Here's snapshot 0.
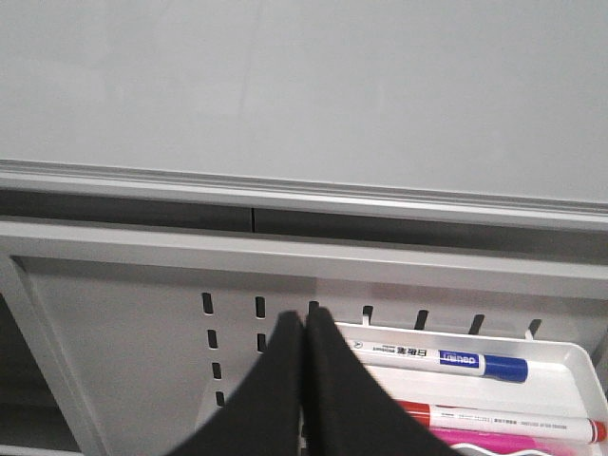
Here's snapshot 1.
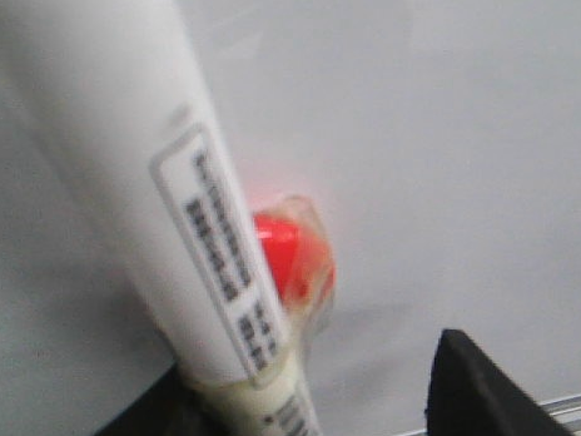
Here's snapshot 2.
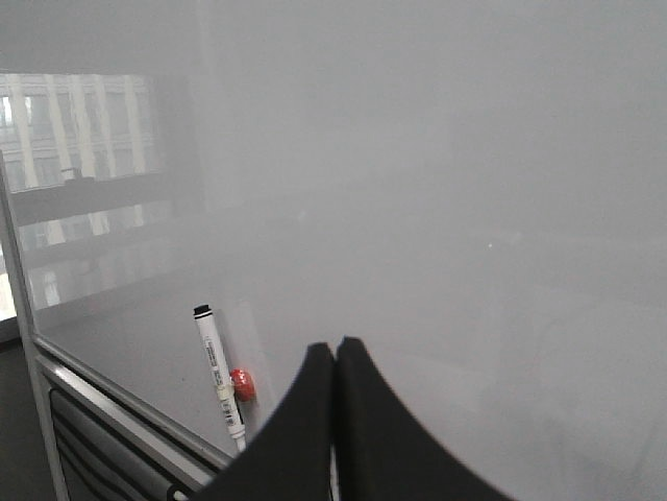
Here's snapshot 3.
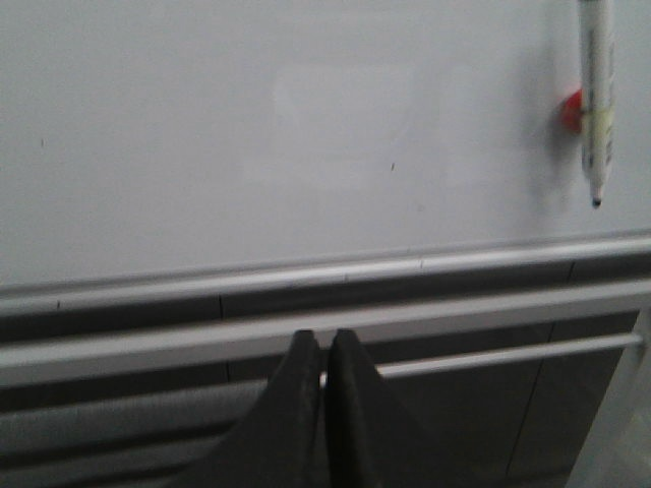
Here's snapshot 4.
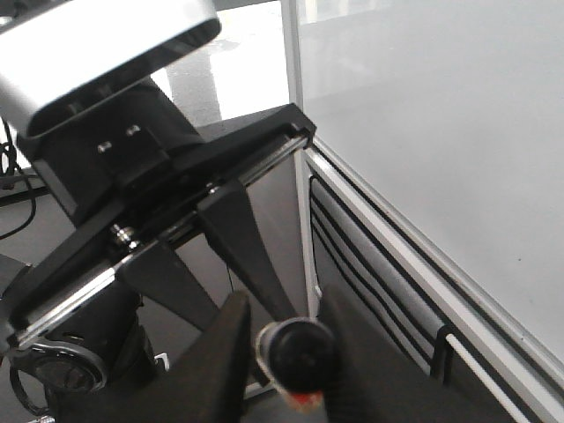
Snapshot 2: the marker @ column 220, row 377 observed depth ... 43.0cm
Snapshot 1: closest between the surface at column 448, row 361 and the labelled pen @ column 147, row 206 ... The labelled pen @ column 147, row 206
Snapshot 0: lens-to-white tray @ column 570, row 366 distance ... 34.0cm
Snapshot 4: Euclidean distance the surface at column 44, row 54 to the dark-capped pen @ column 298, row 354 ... 11.4cm
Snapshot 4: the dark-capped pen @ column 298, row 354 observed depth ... 8.4cm
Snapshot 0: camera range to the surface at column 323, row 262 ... 32.0cm
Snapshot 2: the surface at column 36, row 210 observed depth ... 73.2cm
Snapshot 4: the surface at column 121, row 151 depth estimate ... 18.0cm
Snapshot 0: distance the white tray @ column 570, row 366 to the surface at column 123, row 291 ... 33.9cm
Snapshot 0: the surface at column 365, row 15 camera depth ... 22.6cm
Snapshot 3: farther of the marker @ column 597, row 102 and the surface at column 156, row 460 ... The surface at column 156, row 460
